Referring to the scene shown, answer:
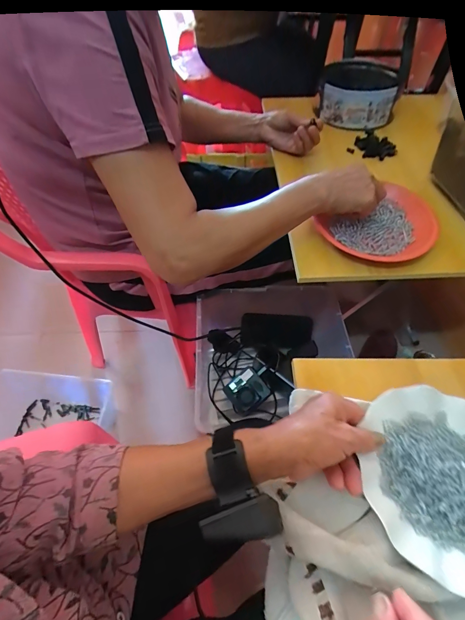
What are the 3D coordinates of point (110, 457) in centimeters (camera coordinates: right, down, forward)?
(-11.4, 13.8, 30.0)

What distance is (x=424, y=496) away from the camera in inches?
12.41

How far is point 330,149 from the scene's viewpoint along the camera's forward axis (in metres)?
0.739

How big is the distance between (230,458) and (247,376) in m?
0.367

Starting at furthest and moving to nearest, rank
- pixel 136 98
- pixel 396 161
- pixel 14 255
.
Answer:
1. pixel 396 161
2. pixel 14 255
3. pixel 136 98

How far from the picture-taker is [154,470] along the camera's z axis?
29.5 cm

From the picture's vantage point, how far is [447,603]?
0.897 feet

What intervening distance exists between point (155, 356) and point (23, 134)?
722mm

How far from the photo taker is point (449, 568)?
0.285m

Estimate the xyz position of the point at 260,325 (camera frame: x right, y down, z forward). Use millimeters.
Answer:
(65, 36, 751)

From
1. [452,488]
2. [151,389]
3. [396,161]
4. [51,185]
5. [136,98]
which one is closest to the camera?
[452,488]

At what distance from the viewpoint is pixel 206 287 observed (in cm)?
66.4

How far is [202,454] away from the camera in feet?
0.985

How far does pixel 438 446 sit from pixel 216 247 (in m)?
0.330

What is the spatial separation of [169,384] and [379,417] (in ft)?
2.563

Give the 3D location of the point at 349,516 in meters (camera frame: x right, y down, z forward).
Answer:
(0.117, 0.205, 0.318)

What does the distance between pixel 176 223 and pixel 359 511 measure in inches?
14.15

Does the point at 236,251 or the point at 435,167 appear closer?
the point at 236,251

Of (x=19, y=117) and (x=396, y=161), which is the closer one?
(x=19, y=117)

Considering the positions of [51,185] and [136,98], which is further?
[51,185]

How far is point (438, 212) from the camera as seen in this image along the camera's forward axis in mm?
577

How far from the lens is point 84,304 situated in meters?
0.746

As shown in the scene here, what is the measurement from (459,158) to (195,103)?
0.564 meters
